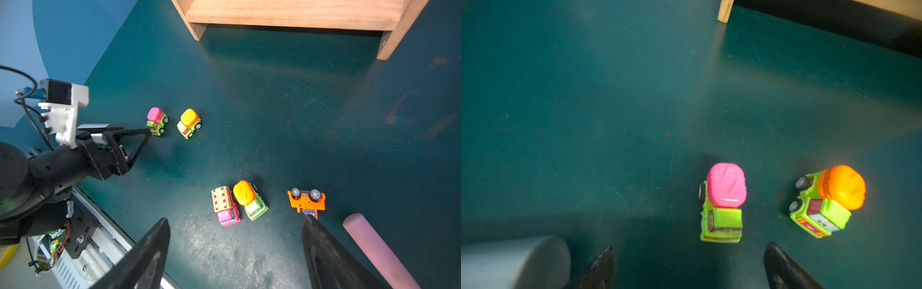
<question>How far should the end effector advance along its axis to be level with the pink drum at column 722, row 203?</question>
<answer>That'd be 2.1 centimeters.</answer>
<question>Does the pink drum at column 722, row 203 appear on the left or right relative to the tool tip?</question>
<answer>From what I can see, right.</answer>
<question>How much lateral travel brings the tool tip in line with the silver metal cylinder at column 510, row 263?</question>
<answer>Approximately 8.5 centimeters to the left.</answer>
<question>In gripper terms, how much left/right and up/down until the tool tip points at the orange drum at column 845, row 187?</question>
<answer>Just 11.7 centimeters to the right and 1.8 centimeters up.</answer>
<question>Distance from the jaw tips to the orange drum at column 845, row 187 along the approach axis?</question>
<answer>Still 3.5 centimeters.</answer>
